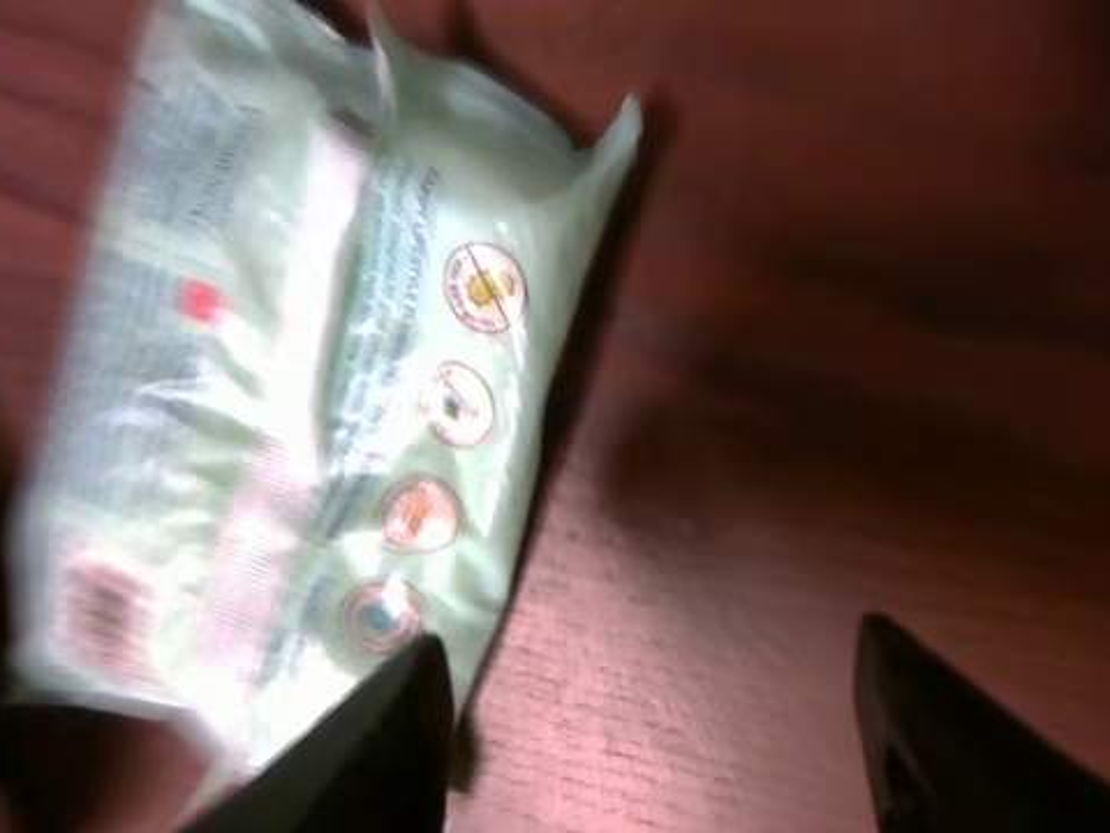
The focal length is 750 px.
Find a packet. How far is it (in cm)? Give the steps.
Pixel: (274, 510)
Endpoints: (73, 328), (536, 459)
Apparent size = √((536 - 73)² + (459 - 328)²) = 481 px
Physical size ≈ 7.5 cm
Distance from the camera = focal length · physical size / apparent size = 750 · 7.5 / 481 = 11.7 cm
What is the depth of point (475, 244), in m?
0.104
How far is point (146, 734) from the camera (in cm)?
14.9
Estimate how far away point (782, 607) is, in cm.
12.5
